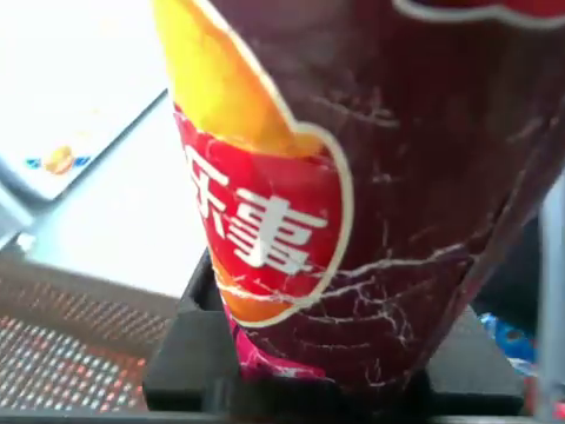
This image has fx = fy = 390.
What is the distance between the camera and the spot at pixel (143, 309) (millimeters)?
Approximately 306 mm.
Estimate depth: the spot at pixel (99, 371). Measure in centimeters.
Roughly 35.0 cm.
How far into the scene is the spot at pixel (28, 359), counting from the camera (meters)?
0.366 m from the camera.
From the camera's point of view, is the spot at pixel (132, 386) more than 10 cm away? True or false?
True.
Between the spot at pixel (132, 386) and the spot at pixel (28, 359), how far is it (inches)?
Close to 4.6 in.
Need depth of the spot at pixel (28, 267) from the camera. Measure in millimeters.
I'd say 343 mm.
